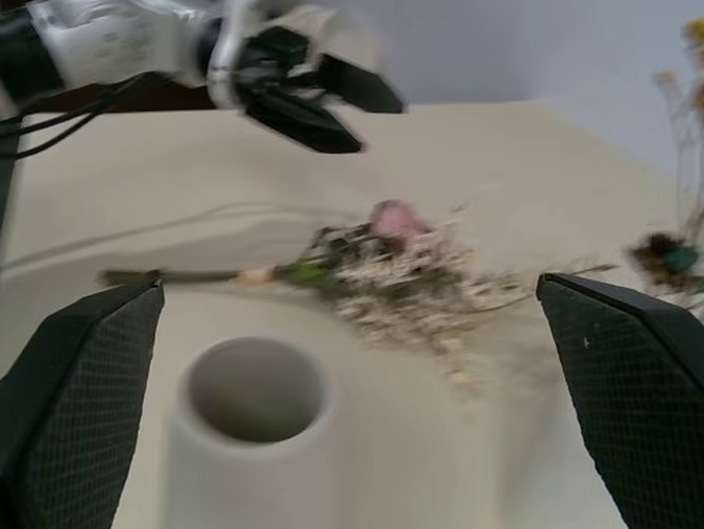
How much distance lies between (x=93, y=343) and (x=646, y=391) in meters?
0.07

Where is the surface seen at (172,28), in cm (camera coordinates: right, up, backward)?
(-12.2, 16.1, -36.4)

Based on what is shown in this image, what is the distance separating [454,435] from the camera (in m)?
0.36

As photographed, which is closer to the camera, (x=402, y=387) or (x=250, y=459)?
(x=250, y=459)

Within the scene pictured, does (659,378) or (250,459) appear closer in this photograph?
(659,378)

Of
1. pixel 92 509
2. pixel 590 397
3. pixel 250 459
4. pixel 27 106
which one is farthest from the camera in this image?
pixel 27 106

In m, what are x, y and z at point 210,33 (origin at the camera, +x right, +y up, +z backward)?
(-0.096, 0.157, -0.364)

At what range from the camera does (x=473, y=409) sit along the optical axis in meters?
0.38

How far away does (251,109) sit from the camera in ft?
1.20

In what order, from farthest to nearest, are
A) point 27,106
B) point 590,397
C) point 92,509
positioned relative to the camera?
point 27,106
point 590,397
point 92,509

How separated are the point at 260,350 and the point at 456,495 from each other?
0.572ft

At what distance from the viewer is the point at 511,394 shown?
0.40m

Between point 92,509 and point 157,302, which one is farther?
point 157,302

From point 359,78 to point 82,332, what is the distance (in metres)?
0.35

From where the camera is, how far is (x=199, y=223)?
1.668 ft

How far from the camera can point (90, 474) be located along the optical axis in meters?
0.07

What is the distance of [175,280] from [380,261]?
0.16m

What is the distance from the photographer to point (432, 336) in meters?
0.43

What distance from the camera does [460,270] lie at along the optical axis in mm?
398

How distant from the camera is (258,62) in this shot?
358 millimetres

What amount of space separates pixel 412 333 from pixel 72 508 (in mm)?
377

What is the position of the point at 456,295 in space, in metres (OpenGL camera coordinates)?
(0.072, -0.021, -0.394)

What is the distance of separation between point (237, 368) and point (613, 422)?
15.3 cm
